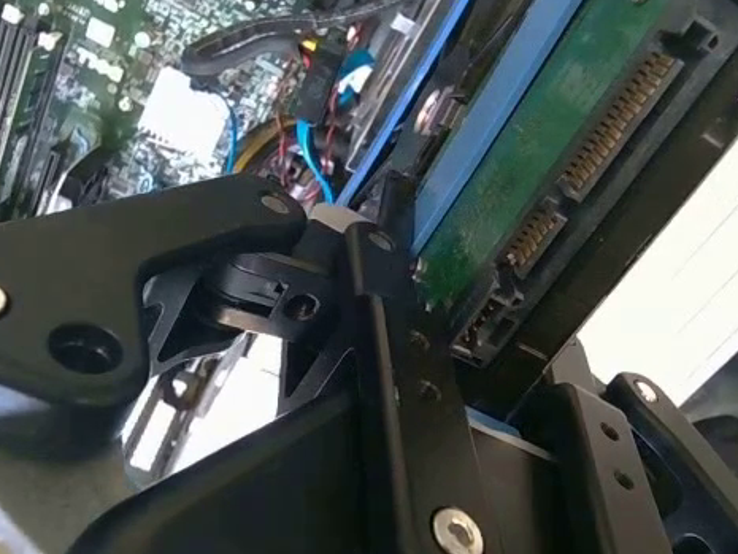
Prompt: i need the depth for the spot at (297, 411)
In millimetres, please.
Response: About 82 mm from the camera.

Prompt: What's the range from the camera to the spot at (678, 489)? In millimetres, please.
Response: That's 102 mm.

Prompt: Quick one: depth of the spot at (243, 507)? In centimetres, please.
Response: The camera is 6.6 cm from the spot at (243, 507).

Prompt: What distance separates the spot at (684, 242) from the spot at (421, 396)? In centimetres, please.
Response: Straight line: 41.4 cm.

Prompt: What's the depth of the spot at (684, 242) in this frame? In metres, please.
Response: Roughly 0.432 m from the viewpoint.

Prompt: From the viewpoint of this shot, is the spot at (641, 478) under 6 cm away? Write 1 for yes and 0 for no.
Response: 0

